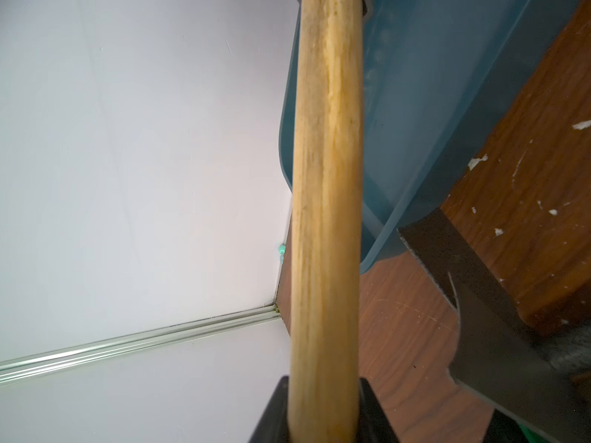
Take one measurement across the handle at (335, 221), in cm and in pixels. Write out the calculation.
Actual size ≈ 2.3 cm
Edge pixels: (291, 220), (361, 222)
Size in the image = sqrt((361 - 291)^2 + (222 - 220)^2) = 70 px
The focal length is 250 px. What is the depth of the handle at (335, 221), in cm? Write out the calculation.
Distance from the camera = focal length * actual size / size in the image = 250 * 2.3 / 70 = 8.2 cm
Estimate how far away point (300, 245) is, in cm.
8.0
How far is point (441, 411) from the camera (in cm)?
23.4
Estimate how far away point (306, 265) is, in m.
0.078
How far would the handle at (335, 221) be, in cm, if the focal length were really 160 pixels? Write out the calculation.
Distance from the camera = focal length * actual size / size in the image = 160 * 2.3 / 70 = 5.3 cm
